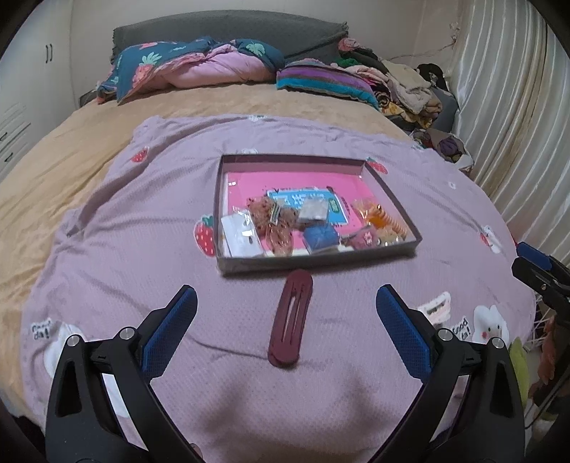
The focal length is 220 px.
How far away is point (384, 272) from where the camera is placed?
29.2 centimetres

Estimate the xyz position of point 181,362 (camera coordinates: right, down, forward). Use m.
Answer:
(-0.104, 0.132, 0.176)

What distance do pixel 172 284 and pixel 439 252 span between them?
42.8 cm

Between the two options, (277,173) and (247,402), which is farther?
(277,173)

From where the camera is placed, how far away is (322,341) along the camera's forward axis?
0.216 m

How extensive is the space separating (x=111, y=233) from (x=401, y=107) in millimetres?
1947

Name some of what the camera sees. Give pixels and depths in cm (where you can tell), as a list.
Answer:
- small blue fabric pouch (321, 237): 28.8 cm
- pink floor (333, 291): 26.1 cm
- orange coiled hair tie (387, 221)
- white card (239, 239): 27.8 cm
- long maroon snap hair clip (291, 318): 22.3 cm
- clear brown-speckled bow hair clip (273, 223)

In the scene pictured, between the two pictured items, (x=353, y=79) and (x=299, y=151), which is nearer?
(x=299, y=151)

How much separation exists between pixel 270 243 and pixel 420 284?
0.763 ft

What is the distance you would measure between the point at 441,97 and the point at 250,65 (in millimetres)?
1657

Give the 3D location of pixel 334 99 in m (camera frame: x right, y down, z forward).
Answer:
(0.267, -0.712, 1.019)

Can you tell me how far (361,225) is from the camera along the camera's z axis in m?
0.353

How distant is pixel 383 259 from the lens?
307 millimetres

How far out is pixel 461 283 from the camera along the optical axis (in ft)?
0.939

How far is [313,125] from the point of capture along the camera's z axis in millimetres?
621

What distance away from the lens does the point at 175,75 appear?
83.9cm

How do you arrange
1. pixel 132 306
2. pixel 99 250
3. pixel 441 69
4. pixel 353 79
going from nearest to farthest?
pixel 132 306 < pixel 99 250 < pixel 353 79 < pixel 441 69

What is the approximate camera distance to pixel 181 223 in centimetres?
29.6
